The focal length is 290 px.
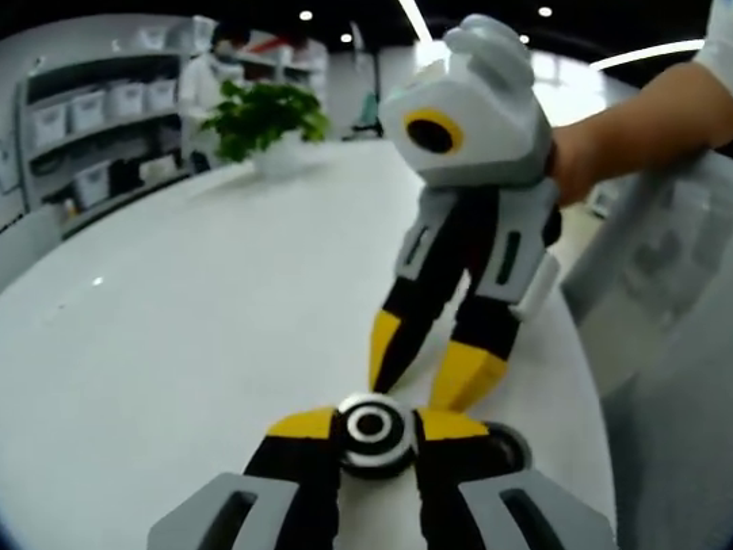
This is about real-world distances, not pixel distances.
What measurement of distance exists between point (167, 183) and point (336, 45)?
3.849m

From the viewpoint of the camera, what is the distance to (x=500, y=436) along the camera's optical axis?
0.108 m

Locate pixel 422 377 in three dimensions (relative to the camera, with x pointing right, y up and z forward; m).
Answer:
(0.034, -0.063, 0.167)

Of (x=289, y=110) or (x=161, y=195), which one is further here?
(x=161, y=195)

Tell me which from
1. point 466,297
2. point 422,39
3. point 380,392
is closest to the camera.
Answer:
point 466,297

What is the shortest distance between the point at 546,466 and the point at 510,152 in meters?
0.155

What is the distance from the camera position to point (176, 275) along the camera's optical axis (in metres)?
0.293

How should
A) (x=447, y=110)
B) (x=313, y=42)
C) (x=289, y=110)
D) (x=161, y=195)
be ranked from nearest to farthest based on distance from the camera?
(x=447, y=110) < (x=289, y=110) < (x=161, y=195) < (x=313, y=42)

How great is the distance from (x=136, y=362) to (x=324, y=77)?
4.694m

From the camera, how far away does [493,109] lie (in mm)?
95

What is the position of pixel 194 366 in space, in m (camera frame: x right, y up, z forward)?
(-0.124, -0.066, 0.174)

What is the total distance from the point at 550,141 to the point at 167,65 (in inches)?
110.30

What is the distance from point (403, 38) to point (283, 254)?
17.439ft

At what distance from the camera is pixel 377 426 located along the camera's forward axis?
4.76 inches

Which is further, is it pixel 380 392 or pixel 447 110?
pixel 380 392

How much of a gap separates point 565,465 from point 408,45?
17.916 feet

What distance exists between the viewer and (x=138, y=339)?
19.6 centimetres

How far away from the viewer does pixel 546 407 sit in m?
0.135

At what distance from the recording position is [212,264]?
1.019ft

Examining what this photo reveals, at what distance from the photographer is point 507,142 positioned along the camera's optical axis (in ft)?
0.338

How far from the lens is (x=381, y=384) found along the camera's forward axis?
0.153 m

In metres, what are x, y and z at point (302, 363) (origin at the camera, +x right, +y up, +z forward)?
(-0.042, -0.058, 0.181)

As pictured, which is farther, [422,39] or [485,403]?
[422,39]
